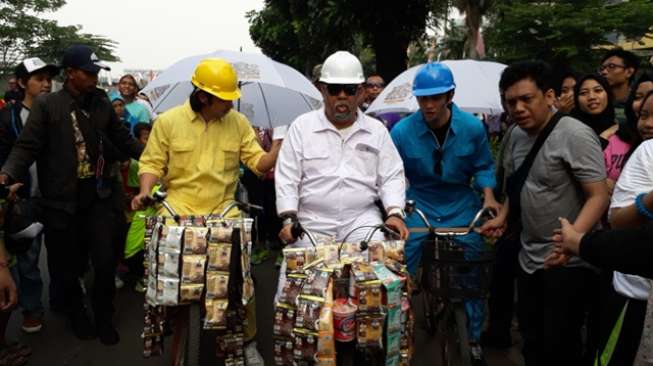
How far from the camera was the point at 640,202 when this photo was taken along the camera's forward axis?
7.38 ft

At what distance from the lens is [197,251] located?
3.14 meters

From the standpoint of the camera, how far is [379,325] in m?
2.62

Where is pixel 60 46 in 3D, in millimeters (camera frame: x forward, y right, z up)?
(38875, -19135, 9819)

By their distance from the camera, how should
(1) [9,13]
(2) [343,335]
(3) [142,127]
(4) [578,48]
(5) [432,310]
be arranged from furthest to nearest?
1. (1) [9,13]
2. (4) [578,48]
3. (3) [142,127]
4. (5) [432,310]
5. (2) [343,335]

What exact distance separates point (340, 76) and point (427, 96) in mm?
755

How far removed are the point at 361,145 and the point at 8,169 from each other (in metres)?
2.62

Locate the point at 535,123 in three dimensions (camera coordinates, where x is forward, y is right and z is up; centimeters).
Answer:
(324, 125, 36)

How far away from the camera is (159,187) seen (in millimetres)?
3805

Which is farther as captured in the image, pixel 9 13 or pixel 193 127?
pixel 9 13

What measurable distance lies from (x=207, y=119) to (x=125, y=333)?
2.18 metres

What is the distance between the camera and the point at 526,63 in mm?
3227

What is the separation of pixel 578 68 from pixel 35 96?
11.5 metres

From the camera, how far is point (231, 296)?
329cm

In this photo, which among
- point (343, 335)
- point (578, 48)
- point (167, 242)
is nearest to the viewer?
point (343, 335)

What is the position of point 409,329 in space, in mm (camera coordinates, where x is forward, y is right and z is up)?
(2859, 439, -775)

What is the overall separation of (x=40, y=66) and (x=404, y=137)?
10.9ft

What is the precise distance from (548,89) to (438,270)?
1.30 meters

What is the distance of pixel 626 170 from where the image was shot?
262 centimetres

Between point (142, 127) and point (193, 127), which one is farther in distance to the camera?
point (142, 127)

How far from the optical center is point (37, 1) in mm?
36500

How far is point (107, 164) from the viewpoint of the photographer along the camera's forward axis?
4566 millimetres

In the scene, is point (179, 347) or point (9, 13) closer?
point (179, 347)
